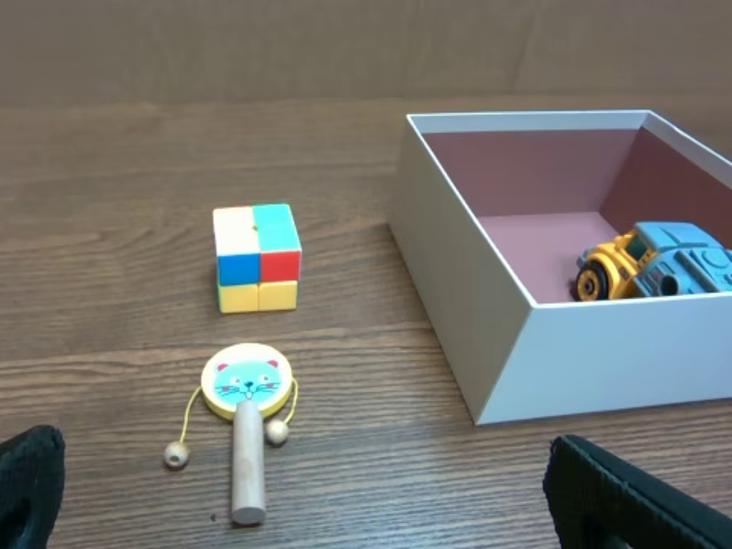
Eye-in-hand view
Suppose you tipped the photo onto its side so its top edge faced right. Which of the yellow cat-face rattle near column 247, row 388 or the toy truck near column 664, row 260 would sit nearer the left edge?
the yellow cat-face rattle

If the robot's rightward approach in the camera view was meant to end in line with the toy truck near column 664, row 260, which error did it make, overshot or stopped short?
stopped short

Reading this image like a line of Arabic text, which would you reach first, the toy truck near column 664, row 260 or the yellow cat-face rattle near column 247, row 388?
the toy truck

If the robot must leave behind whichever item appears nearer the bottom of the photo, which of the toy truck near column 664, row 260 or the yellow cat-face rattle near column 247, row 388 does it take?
the toy truck

